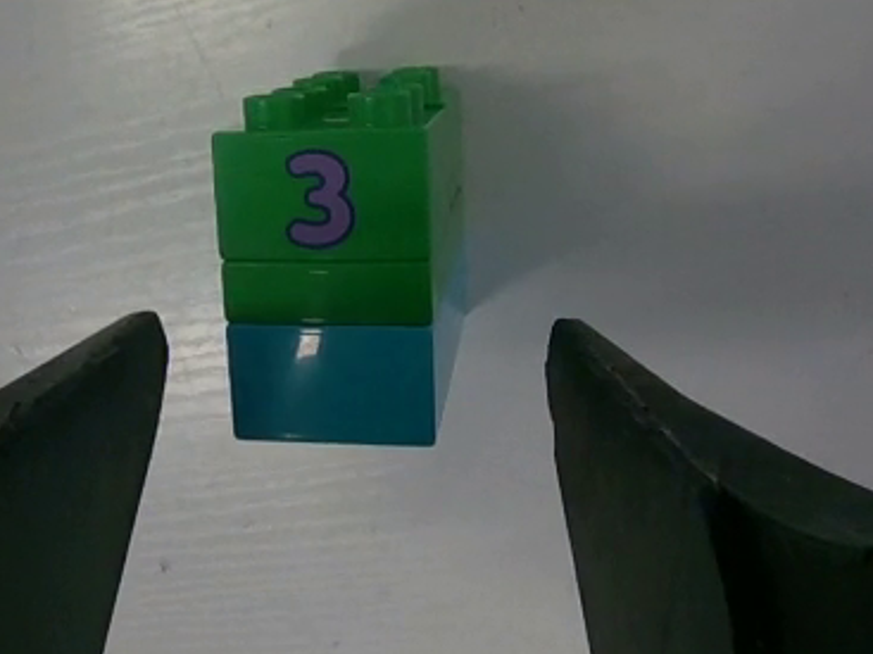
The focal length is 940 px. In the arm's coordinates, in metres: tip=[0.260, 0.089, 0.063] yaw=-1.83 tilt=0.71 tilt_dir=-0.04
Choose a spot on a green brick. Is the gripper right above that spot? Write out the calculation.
Green brick: at (322, 134)
Going straight down, the gripper lands at: (351, 341)
Error right in the picture ≈ -0.001 m
Error up in the picture ≈ 0.035 m
Picture right, in the arm's axes = (cos(yaw), sin(yaw)) = (cos(-1.83), sin(-1.83)) = (-0.256, -0.967)
Picture up, in the arm's axes = (-sin(yaw), cos(yaw)) = (0.967, -0.256)
Move = error right × picture right + error up × picture up = -0.001 × (-0.256, -0.967) + 0.035 × (0.967, -0.256) = (0.034, -0.008) m
Target = tip + move = (0.260, 0.089) + (0.034, -0.008) = (0.294, 0.081) m
Distance to move = √(0.034² + (-0.008)²) = 0.035 m
Lined up (within 0.02 m)? 0.035 ≥ 0.02, so no
